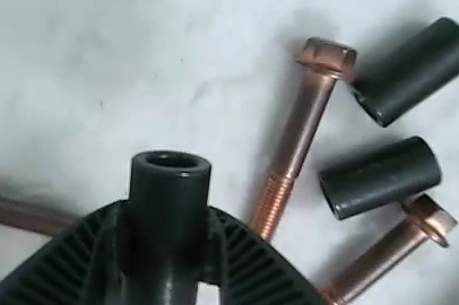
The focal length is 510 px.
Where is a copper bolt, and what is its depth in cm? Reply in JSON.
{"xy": [429, 220], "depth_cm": 16.6}
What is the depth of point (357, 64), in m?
0.171
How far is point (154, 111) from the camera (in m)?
0.176
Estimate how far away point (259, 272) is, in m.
0.104
